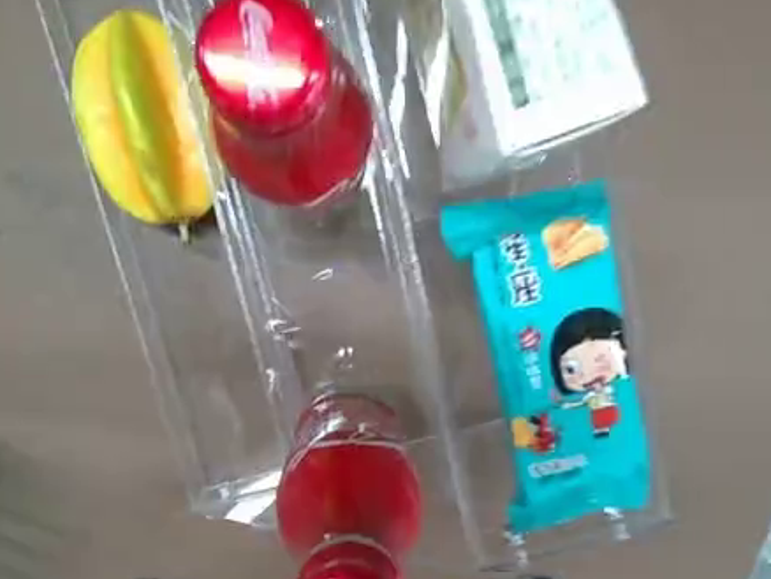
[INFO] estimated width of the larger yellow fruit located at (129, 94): 6 cm
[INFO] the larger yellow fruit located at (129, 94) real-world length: 10 cm
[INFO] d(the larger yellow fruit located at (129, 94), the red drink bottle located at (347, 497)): 24 cm
